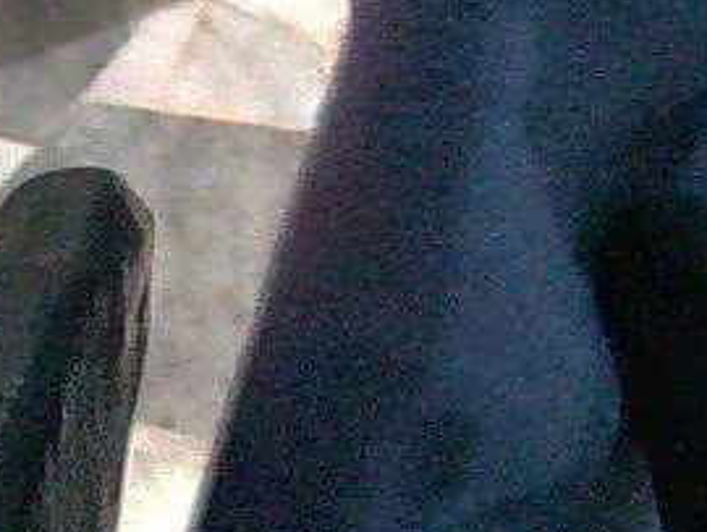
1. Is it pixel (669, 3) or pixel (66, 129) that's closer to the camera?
Pixel (669, 3).
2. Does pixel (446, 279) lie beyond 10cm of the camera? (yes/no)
No.
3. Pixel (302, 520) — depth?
7.6cm.
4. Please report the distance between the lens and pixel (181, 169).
101.0cm.
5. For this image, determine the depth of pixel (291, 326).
8.0cm.
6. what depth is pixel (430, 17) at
7.7cm.
